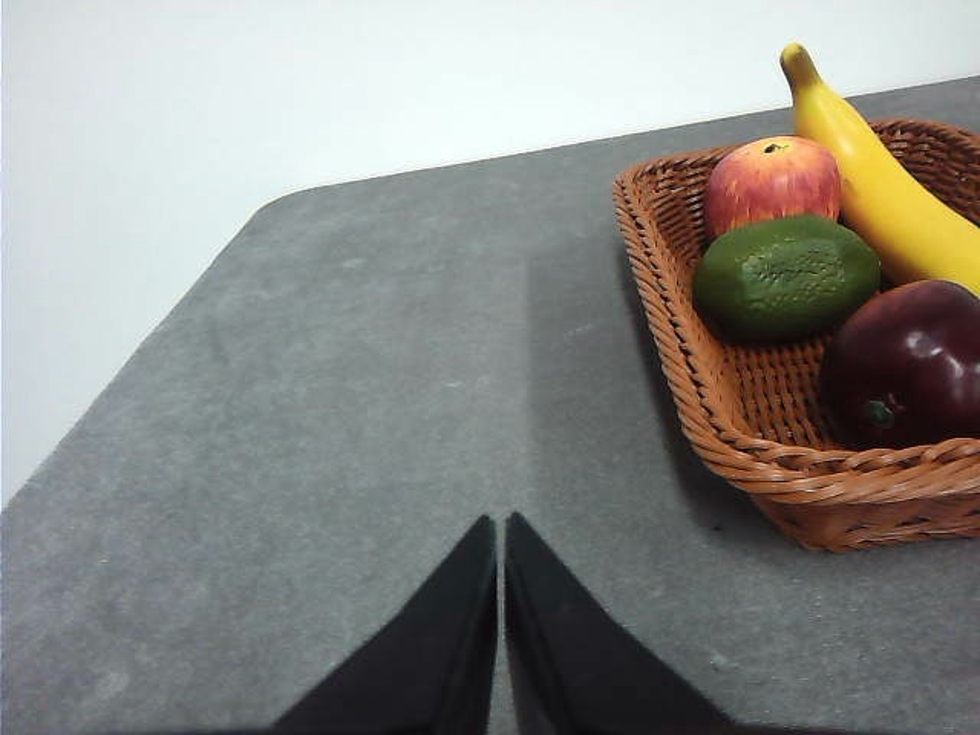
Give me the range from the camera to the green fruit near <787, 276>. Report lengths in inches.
12.1 inches
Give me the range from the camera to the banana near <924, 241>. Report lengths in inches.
12.7 inches
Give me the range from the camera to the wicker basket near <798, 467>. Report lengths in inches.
7.9 inches
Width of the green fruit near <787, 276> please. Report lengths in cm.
5.6 centimetres
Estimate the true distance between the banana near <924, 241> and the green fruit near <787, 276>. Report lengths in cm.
7.3 centimetres
